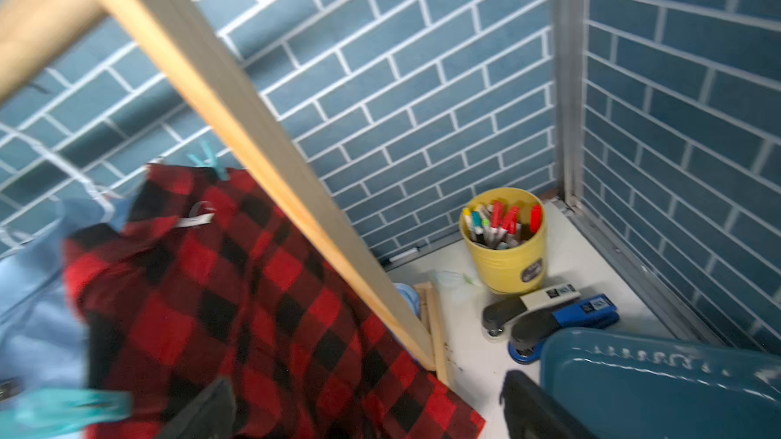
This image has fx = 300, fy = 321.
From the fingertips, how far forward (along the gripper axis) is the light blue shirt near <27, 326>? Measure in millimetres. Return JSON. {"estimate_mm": 122}
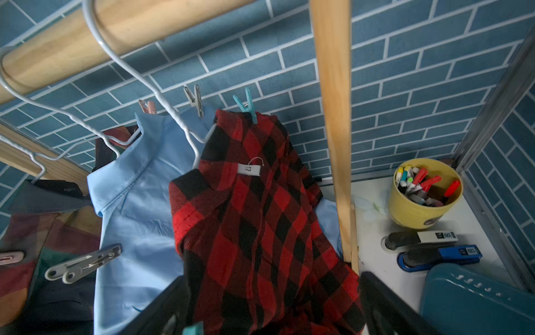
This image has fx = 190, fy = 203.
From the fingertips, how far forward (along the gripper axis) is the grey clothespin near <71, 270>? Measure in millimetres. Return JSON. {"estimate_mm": 54}
